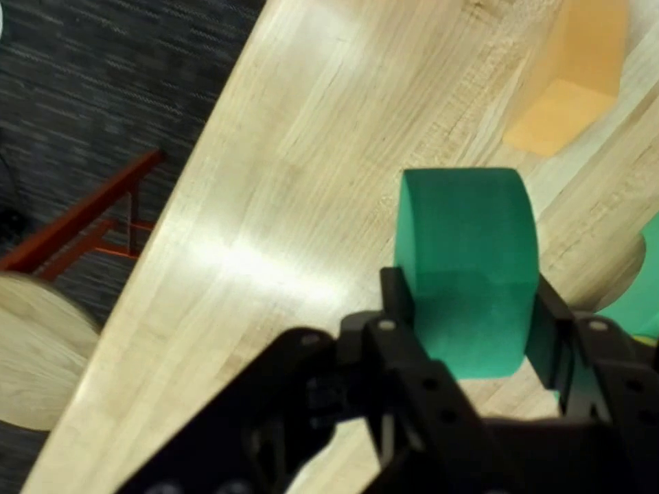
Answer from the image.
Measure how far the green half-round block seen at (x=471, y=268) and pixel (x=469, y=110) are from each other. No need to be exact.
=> approx. 23 centimeters
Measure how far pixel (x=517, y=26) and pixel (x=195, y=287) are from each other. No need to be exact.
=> approx. 31 centimeters
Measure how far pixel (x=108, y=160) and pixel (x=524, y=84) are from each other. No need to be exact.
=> approx. 136 centimeters
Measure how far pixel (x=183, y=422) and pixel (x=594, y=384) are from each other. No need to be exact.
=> approx. 47 centimeters
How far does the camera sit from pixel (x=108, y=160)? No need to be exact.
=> approx. 146 centimeters
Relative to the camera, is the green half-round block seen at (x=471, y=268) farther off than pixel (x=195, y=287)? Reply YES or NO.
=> NO
